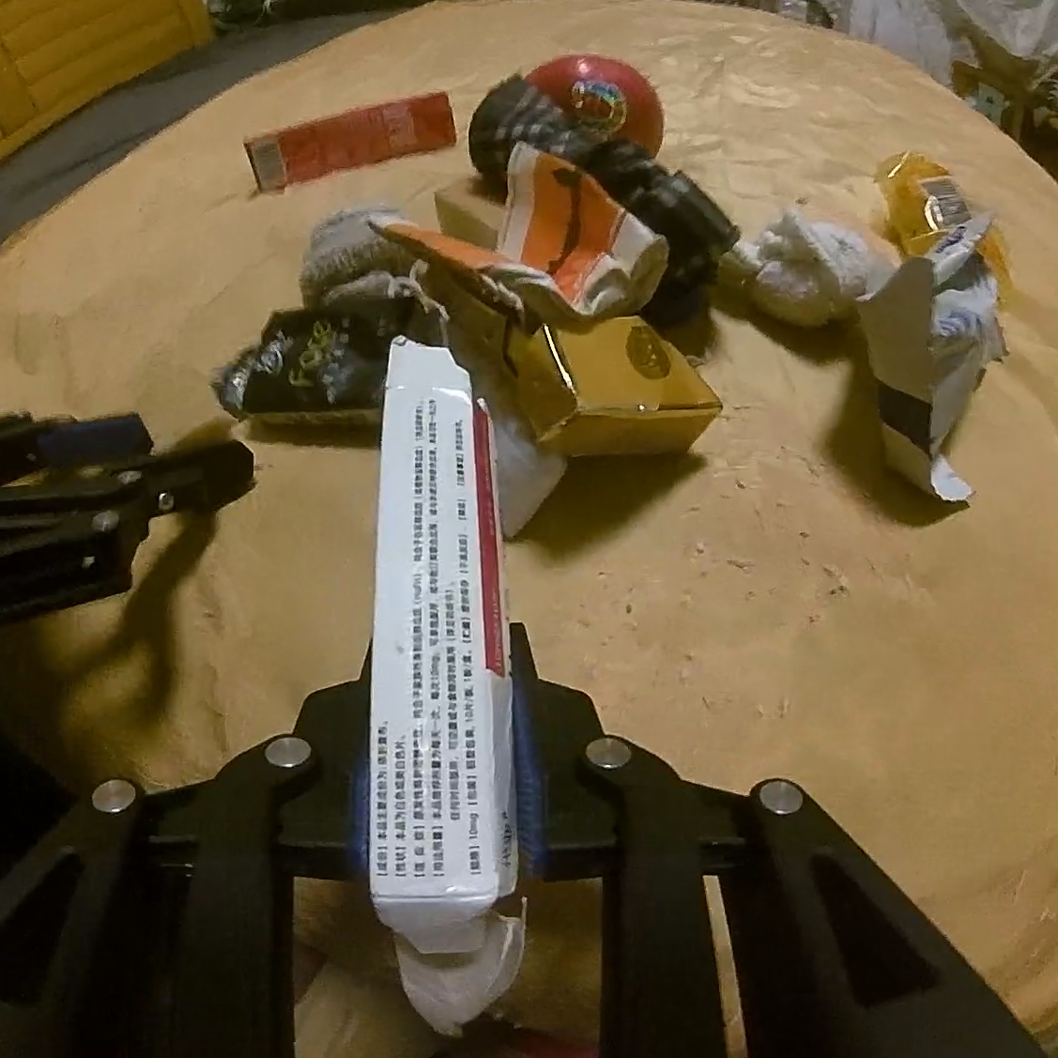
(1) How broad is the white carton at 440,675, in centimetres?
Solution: 2.1 centimetres
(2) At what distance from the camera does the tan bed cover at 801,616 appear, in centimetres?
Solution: Roughly 12.9 centimetres from the viewpoint.
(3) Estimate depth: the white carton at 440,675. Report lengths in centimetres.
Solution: Looks like 8.4 centimetres.
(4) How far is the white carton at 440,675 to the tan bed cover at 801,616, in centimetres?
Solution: It comes to 10.5 centimetres.
